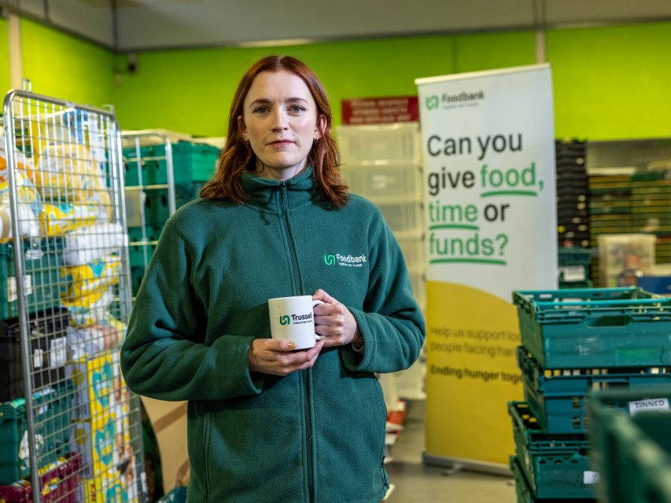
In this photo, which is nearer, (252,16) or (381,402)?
(381,402)

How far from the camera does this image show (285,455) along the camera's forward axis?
159cm

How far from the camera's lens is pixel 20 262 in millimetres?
2594

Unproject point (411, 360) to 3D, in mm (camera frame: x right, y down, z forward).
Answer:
(183, 261, 1768)

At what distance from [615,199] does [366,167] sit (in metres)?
3.64

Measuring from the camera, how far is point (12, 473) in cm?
274

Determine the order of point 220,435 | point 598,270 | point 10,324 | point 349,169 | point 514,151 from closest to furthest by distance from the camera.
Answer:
point 220,435, point 10,324, point 514,151, point 349,169, point 598,270

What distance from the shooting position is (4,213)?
107 inches

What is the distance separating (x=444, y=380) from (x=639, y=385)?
80.9 inches

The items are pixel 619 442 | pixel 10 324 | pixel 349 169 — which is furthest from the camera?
pixel 349 169

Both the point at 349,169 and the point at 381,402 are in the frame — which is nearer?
the point at 381,402

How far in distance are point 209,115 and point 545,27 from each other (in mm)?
4534

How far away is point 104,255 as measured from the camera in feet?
10.5

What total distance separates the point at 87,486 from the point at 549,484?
184cm

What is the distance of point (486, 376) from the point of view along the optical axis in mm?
4391

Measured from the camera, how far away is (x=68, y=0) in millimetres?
8989

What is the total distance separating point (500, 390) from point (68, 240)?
8.59 feet

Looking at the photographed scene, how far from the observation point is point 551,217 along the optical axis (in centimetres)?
421

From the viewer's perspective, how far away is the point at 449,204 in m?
4.45

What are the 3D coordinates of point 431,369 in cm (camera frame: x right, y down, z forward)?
(60, 75, 464)

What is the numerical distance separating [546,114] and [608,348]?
77.0 inches

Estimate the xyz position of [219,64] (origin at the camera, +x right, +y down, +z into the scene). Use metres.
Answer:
(-1.57, -2.53, 10.03)

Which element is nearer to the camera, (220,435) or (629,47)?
(220,435)
